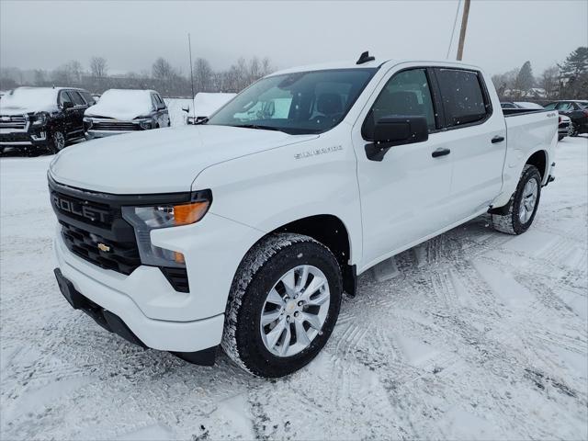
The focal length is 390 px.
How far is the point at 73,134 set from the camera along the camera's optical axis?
11328 millimetres

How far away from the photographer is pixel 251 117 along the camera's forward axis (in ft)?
9.82

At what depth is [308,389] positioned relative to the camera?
2.20 metres

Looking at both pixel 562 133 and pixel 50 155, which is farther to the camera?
pixel 562 133

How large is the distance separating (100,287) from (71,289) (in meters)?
0.35

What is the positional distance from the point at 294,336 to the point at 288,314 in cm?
18

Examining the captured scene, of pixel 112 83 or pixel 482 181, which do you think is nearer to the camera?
pixel 482 181

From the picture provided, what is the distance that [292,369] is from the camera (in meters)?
2.26

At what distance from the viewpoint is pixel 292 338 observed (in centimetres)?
230

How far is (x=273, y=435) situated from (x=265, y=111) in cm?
217

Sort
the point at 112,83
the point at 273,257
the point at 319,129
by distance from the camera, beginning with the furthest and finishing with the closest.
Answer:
the point at 112,83, the point at 319,129, the point at 273,257

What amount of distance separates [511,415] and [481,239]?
2.86 metres

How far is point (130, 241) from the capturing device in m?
1.79

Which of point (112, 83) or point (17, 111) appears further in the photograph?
point (112, 83)

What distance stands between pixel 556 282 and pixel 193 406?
3238 millimetres

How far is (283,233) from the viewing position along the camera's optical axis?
220 cm

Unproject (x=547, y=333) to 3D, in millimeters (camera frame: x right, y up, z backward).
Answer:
(1769, -786, -2713)

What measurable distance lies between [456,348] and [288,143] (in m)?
1.71

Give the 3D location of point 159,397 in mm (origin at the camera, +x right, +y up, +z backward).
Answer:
(-742, -975, -2141)

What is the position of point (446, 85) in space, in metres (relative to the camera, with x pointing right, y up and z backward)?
(1.28, 1.14, -3.28)

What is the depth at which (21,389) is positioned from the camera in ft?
7.16

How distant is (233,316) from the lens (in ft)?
6.42

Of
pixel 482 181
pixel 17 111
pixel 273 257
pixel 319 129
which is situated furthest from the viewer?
pixel 17 111
